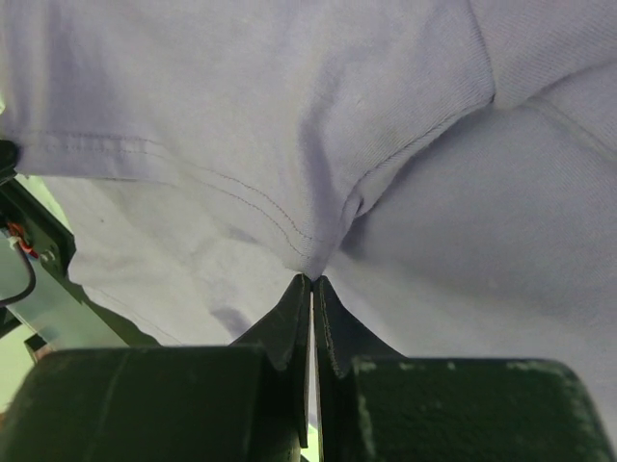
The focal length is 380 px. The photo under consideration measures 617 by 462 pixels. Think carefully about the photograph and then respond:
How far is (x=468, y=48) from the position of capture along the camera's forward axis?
8.4 cm

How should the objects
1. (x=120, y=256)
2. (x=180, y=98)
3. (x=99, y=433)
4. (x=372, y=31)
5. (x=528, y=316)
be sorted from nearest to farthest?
1. (x=99, y=433)
2. (x=372, y=31)
3. (x=528, y=316)
4. (x=180, y=98)
5. (x=120, y=256)

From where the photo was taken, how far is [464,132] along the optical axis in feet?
0.360

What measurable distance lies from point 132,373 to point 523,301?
130 millimetres

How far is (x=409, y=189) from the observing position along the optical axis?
0.130 m

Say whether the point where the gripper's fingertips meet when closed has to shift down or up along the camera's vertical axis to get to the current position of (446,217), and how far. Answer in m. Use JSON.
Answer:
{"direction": "up", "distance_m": 0.025}

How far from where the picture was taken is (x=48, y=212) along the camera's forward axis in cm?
34.5

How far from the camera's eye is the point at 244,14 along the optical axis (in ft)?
0.410

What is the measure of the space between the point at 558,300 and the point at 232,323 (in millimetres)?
197

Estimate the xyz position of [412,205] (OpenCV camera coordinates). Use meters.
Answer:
(0.034, -0.011, 0.133)

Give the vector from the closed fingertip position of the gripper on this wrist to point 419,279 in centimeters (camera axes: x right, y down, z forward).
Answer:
(4.2, -0.1, -0.1)

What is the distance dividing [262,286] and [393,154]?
0.416 feet

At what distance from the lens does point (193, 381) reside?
32mm

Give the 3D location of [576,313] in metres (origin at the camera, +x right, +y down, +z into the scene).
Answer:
(0.084, 0.025, 0.121)

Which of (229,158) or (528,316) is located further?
(229,158)

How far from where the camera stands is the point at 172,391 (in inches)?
1.24

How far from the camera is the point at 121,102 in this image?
0.176 metres

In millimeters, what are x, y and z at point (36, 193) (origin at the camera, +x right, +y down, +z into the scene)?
(-253, -39, 338)

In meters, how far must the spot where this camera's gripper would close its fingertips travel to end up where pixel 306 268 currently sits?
0.013

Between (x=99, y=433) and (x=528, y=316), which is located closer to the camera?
(x=99, y=433)

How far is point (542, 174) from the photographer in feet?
0.342

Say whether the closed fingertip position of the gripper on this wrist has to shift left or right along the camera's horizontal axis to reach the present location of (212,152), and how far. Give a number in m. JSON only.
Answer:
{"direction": "left", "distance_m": 0.042}

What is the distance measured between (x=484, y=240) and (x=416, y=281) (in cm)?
3.4

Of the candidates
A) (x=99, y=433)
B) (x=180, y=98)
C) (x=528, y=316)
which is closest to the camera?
(x=99, y=433)

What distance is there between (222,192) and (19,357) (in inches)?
39.88

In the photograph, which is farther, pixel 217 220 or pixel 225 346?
pixel 217 220

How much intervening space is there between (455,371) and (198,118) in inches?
5.94
